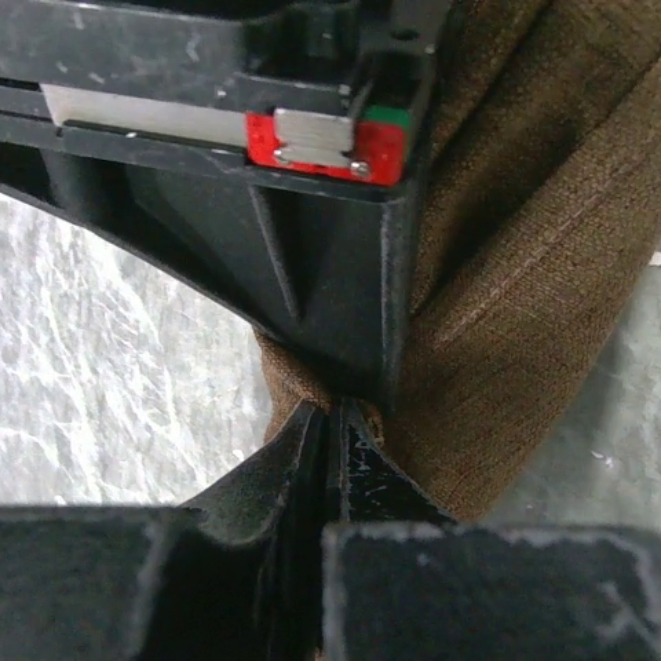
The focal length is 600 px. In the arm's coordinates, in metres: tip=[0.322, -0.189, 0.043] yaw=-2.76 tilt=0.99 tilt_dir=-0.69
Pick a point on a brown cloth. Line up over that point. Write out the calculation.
Brown cloth: pixel (587, 81)
Where the gripper would land: (398, 389)
Gap right in the picture ≈ 0.053 m
Gap up in the picture ≈ 0.076 m
Picture right, in the arm's axes = (cos(yaw), sin(yaw)) = (cos(-2.76), sin(-2.76)) = (-0.928, -0.372)
Picture up, in the arm's axes = (-sin(yaw), cos(yaw)) = (0.372, -0.928)
Move = gap right * picture right + gap up * picture up = 0.053 * (-0.928, -0.372) + 0.076 * (0.372, -0.928) = (-0.021, -0.090) m
New position = tip + move = (0.322, -0.189) + (-0.021, -0.090) = (0.301, -0.279) m
Distance to move = sqrt((-0.021)^2 + (-0.090)^2) = 0.092 m
Lined up before moving (within 0.02 m)? 0.092 >= 0.02, so no
